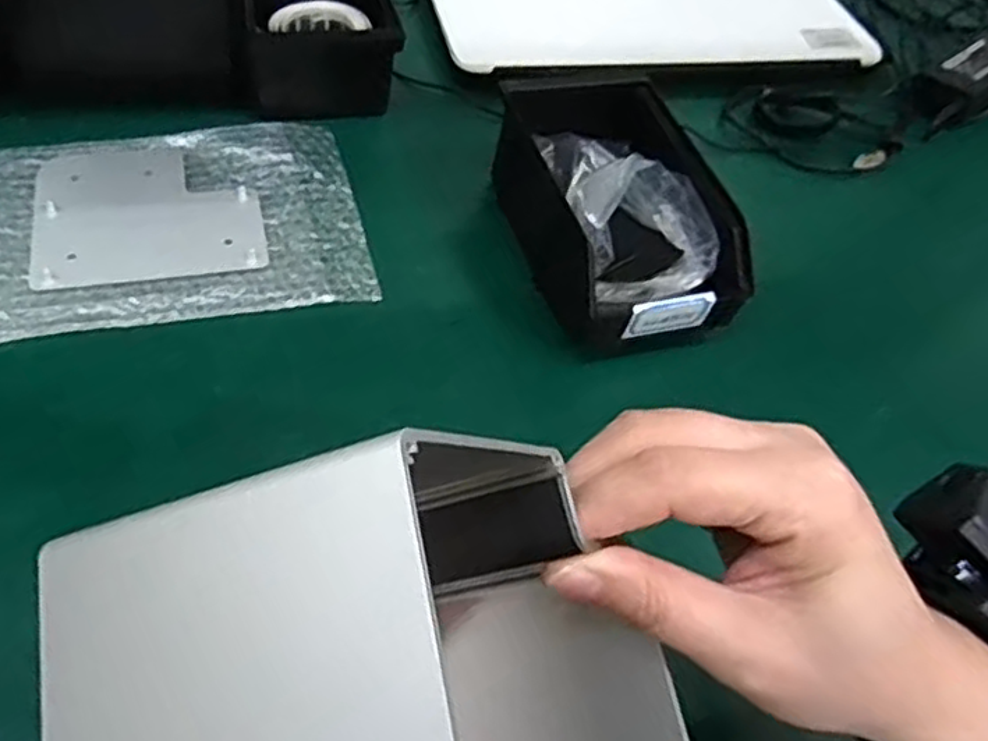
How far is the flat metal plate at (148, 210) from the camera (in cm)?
51.9
